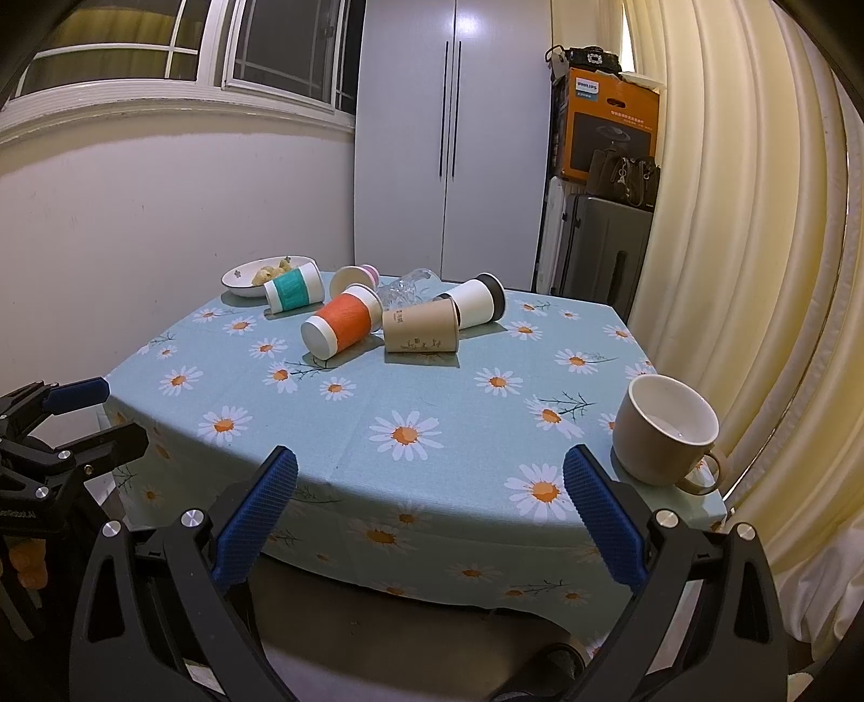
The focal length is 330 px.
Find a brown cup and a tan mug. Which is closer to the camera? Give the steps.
Brown cup: pixel (427, 328), depth ≈ 38.7 cm
Tan mug: pixel (652, 432), depth ≈ 21.1 cm
Comparison: 21.1 < 38.7
Closer: tan mug
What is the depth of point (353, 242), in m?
1.799
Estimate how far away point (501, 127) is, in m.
1.311
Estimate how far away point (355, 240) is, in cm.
175.8
